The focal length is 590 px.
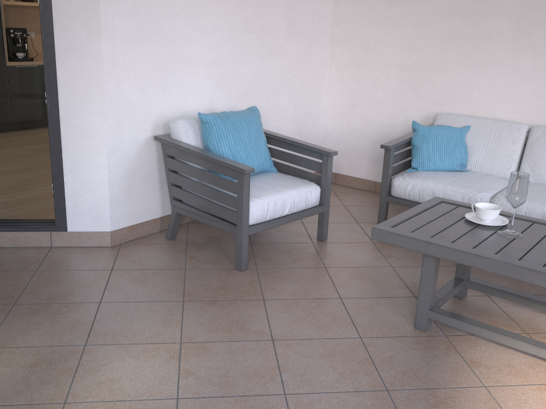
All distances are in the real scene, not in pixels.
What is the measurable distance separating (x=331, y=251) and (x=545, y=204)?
127cm

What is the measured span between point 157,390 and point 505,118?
318 cm

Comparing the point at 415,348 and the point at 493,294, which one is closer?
the point at 415,348

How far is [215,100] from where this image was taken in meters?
4.02

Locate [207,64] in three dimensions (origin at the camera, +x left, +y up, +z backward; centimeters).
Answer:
(43, 92, -390)

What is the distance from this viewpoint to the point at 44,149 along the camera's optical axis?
21.5 feet

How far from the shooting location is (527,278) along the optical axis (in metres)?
2.28

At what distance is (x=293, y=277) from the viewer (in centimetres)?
326

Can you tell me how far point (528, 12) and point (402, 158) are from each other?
1.28 metres

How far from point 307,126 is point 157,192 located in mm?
1666

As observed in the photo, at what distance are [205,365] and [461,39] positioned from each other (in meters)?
3.12

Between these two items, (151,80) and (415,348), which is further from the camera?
(151,80)

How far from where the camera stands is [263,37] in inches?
168

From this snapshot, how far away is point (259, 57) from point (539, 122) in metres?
2.01

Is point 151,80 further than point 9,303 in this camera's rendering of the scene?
Yes

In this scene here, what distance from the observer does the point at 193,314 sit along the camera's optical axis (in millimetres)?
2806

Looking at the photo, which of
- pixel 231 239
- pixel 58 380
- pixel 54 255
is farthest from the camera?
pixel 231 239

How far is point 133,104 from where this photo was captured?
11.5 ft

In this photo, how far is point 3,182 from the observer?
522 cm

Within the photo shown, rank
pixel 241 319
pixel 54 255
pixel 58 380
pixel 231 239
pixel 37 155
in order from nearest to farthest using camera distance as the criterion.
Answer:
pixel 58 380
pixel 241 319
pixel 54 255
pixel 231 239
pixel 37 155

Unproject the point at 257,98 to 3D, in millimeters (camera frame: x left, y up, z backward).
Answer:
(113, 780, -4375)

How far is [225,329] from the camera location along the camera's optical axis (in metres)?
2.68

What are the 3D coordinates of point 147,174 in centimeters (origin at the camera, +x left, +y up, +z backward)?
(78, 18, -370)
